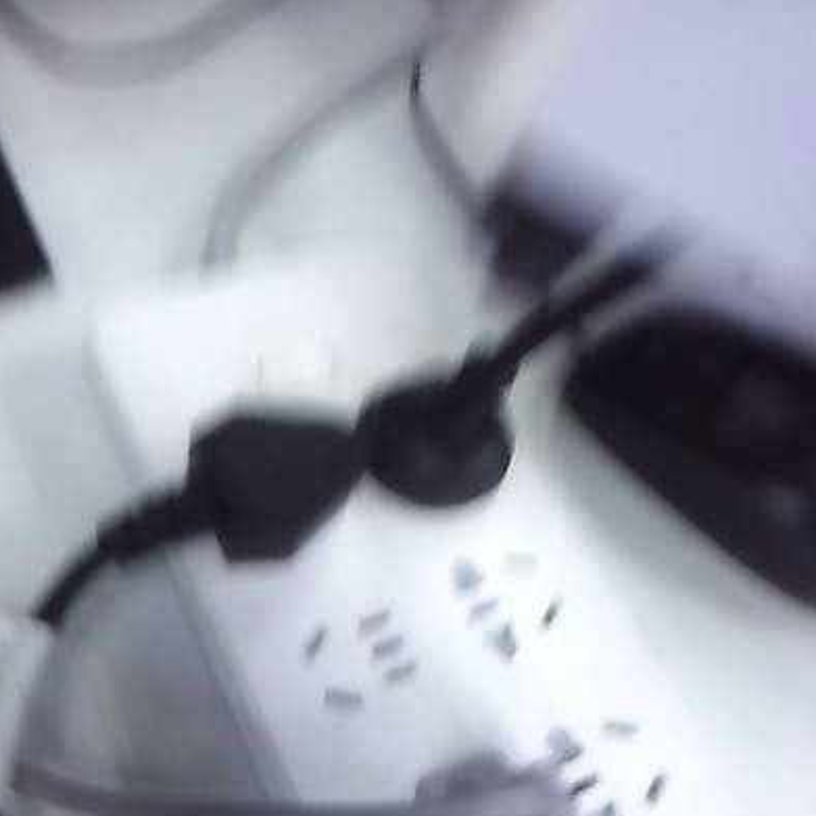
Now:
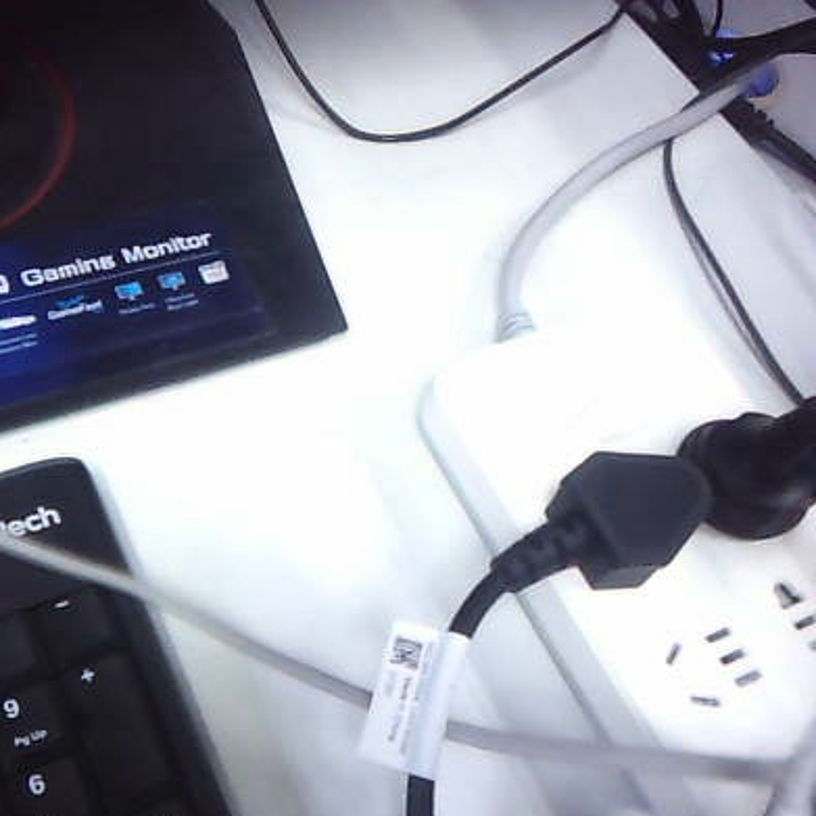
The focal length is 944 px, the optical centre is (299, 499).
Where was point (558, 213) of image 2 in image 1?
[301, 136]
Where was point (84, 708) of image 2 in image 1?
out of view
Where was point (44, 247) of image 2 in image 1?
out of view
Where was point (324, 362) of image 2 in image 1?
[26, 313]
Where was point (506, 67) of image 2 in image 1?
out of view
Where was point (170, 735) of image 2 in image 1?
out of view
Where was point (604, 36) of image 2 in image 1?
out of view
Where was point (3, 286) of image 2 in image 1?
out of view
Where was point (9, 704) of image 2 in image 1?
out of view
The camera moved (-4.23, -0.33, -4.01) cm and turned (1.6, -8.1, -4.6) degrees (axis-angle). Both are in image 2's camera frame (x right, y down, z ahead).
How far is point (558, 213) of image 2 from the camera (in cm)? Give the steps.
In image 1: (301, 136)
Lens distortion: small
Without the rotation = (301, 136) rotated by (-1.6, 8.1, 4.6) degrees = (463, 168)
Disparity in x = 463 − 558 = -95 px
Pixels from centre = 463 − 299 = 164 px
Depth = (focal length × move right − pixels from centre × move ahead) / disparity = (944 × (-4.23) − 164 × (-4.01)) / (-95) = (-3993.12 − (-657.64)) / (-95) = -3335.48 / (-95) = 35.1 cm
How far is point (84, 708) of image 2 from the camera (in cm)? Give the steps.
In image 1: out of view, so can't triangulate
Depth ≈ 23.0 cm
